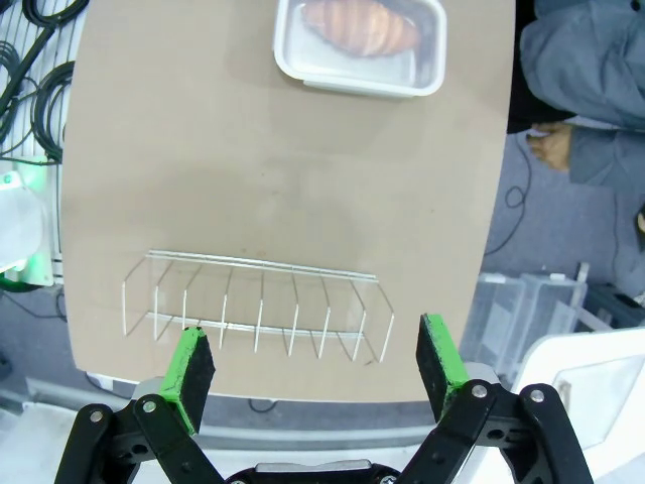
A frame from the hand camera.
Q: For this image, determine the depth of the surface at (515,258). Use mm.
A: 1489 millimetres
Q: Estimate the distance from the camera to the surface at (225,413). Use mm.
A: 1678 millimetres
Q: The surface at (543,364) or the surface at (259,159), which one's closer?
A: The surface at (259,159)
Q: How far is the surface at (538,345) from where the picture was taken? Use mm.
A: 582 millimetres
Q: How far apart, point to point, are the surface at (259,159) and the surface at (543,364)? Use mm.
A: 617 millimetres
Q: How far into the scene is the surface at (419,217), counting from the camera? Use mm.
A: 462 millimetres
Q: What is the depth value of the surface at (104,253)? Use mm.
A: 434 millimetres
